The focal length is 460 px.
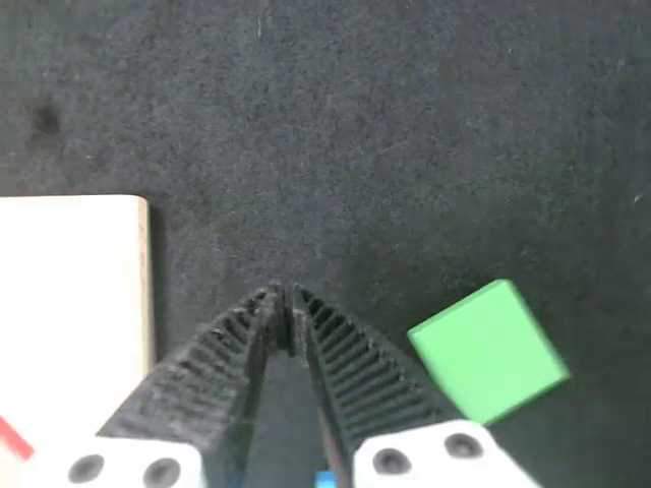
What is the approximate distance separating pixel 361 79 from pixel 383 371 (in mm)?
105

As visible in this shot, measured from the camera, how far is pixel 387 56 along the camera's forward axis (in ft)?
0.532

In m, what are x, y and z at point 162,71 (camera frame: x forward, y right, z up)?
(0.163, -0.055, 0.058)

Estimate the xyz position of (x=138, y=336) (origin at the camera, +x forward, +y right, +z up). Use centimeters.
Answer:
(15.4, -6.0, -3.3)

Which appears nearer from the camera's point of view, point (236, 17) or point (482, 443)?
point (482, 443)

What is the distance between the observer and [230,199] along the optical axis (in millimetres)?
159

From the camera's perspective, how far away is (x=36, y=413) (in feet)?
0.505

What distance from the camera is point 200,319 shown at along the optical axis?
156 mm

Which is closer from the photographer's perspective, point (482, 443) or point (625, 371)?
point (482, 443)

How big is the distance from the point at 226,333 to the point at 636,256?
0.454 feet

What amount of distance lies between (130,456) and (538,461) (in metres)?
0.134

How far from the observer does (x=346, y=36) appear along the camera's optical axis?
0.163 metres

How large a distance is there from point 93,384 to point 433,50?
6.39 inches

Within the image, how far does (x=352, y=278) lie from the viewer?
6.16 inches

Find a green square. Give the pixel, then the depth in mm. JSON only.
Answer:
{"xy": [489, 351], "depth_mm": 144}

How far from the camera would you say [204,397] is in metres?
0.088

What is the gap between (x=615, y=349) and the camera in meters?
0.154

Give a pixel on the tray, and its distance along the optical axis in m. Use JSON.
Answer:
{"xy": [70, 275], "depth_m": 0.157}

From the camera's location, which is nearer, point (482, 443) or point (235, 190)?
point (482, 443)
